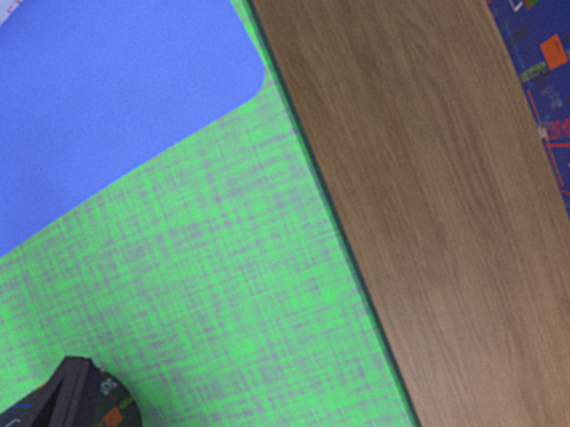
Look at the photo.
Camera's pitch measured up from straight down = 12 deg
